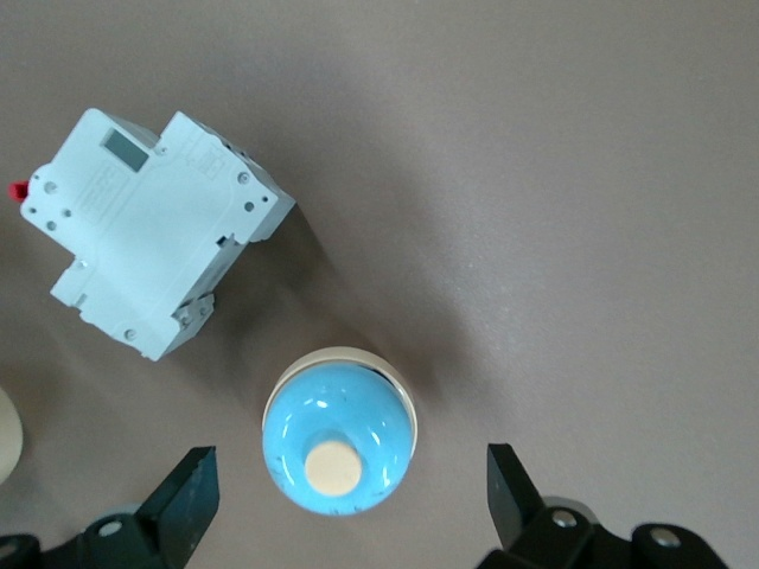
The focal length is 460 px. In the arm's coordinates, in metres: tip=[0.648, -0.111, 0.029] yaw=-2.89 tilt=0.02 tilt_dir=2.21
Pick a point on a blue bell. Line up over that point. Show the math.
Blue bell: at (338, 445)
Where the gripper would land: (351, 453)
Gap right in the picture ≈ -0.004 m
Gap up in the picture ≈ 0.005 m
Picture right, in the arm's axes = (cos(yaw), sin(yaw)) = (cos(-2.89), sin(-2.89)) = (-0.969, -0.249)
Picture up, in the arm's axes = (-sin(yaw), cos(yaw)) = (0.249, -0.969)
Move = gap right * picture right + gap up * picture up = -0.004 * (-0.969, -0.249) + 0.005 * (0.249, -0.969) = (0.005, -0.004) m
Goal = tip + move = (0.648, -0.111) + (0.005, -0.004) = (0.653, -0.115) m
Length of the move = sqrt(0.005^2 + (-0.004)^2) = 0.006 m
Lined up to begin with (within 0.02 m)? 0.006 < 0.02, so yes
